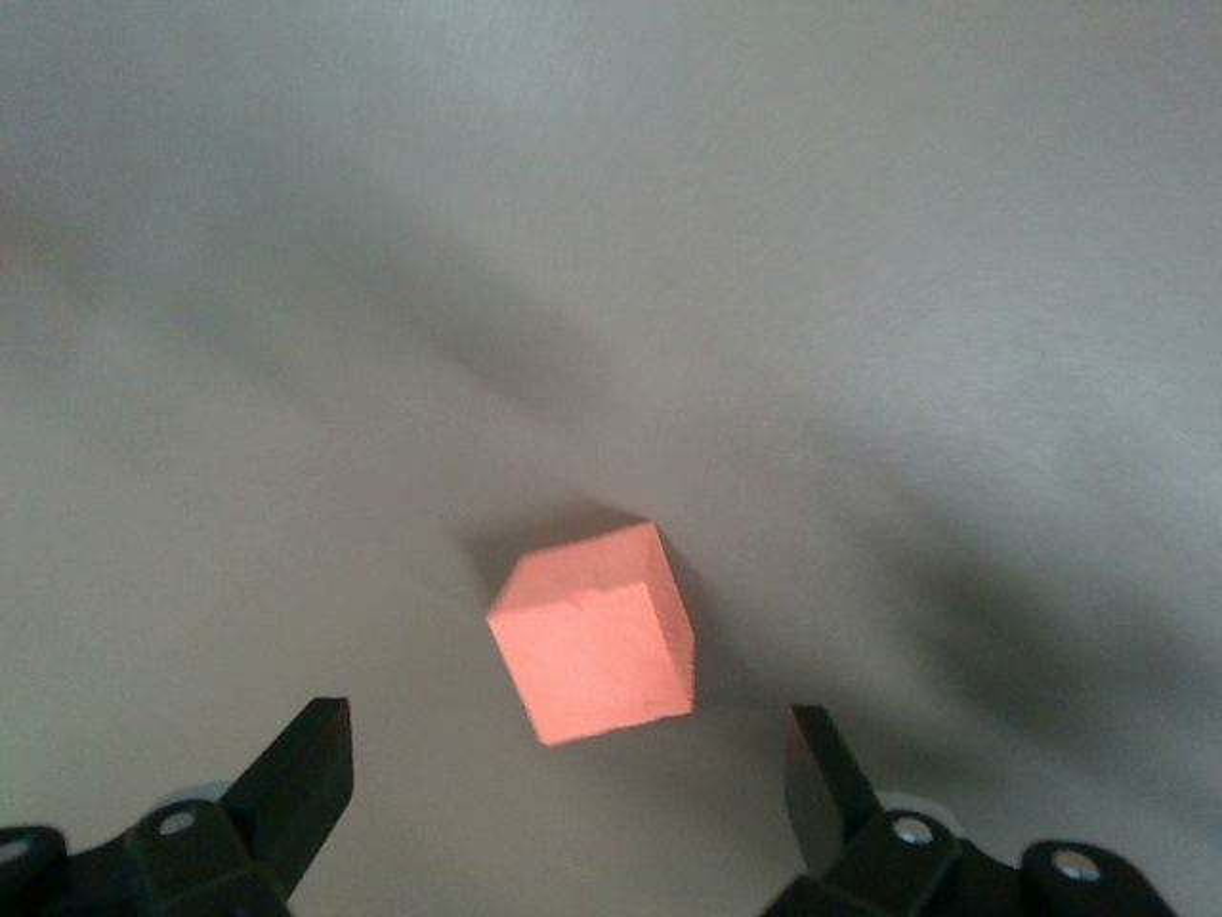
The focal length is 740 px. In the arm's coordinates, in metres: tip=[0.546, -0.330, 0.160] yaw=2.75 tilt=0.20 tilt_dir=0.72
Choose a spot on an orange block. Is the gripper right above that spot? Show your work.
Orange block: pixel (587, 619)
Where the gripper would land: (626, 511)
Gap right in the picture ≈ -0.009 m
Gap up in the picture ≈ -0.019 m
Picture right, in the arm's axes = (cos(yaw), sin(yaw)) = (cos(2.75), sin(2.75)) = (-0.924, 0.382)
Picture up, in the arm's axes = (-sin(yaw), cos(yaw)) = (-0.382, -0.924)
Move = gap right * picture right + gap up * picture up = -0.009 * (-0.924, 0.382) + (-0.019) * (-0.382, -0.924) = (0.016, 0.014) m
Goal = tip + move = (0.546, -0.330) + (0.016, 0.014) = (0.562, -0.316) m
Distance to move = sqrt(0.016^2 + 0.014^2) = 0.021 m
Lined up (within 0.02 m)? 0.021 >= 0.02, so no
